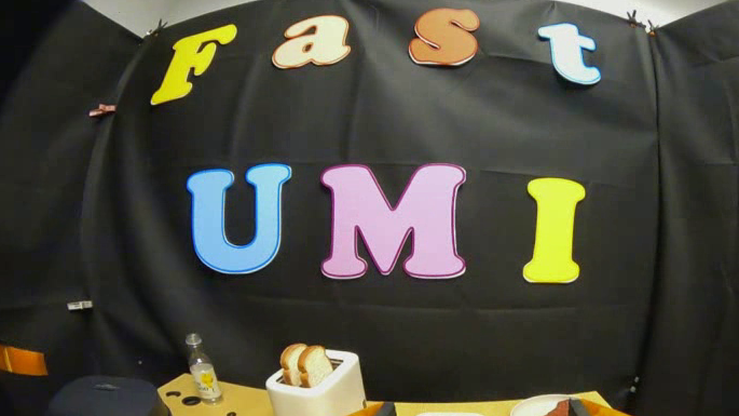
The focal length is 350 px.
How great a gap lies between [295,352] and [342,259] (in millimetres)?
324

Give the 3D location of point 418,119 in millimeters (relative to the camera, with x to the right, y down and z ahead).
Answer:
(115, -265, 883)

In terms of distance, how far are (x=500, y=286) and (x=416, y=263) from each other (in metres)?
0.221

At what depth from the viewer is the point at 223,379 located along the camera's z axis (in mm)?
820

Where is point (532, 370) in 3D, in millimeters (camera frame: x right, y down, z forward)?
(408, 487, 743)

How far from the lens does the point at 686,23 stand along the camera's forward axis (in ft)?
2.358

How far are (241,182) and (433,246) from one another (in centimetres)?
55.2

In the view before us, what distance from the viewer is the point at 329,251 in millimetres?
859

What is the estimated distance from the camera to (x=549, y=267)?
79.0cm

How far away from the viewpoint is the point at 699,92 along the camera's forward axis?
68.9cm

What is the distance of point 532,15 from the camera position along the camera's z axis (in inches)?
37.66

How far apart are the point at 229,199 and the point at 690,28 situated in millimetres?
1697

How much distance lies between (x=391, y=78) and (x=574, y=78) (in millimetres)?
581

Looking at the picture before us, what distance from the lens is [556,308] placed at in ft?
2.519

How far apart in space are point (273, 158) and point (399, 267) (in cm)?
47.0

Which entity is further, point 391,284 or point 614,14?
point 614,14

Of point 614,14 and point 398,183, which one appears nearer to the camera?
point 398,183

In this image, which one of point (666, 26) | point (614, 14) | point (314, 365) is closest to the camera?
point (314, 365)

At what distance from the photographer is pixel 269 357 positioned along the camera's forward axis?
2.778 ft

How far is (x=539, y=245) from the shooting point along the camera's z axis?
803 millimetres

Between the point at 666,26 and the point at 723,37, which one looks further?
the point at 666,26

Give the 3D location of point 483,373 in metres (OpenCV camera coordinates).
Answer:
(0.271, 0.480, 0.756)

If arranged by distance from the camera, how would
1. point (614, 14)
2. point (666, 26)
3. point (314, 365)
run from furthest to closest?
point (614, 14)
point (666, 26)
point (314, 365)
